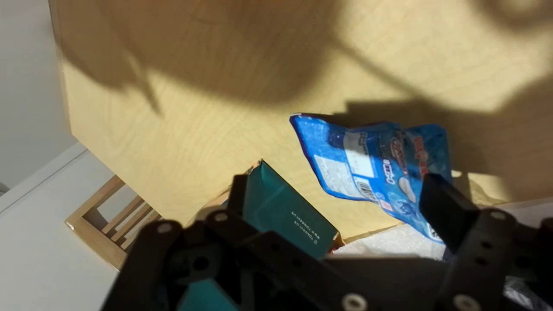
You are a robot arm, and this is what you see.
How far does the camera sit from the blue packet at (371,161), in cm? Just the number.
20.7
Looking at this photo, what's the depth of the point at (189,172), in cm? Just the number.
44.9
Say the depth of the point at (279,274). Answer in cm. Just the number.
8.1
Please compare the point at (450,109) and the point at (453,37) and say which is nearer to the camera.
point at (453,37)
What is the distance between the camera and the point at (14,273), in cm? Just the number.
106.3
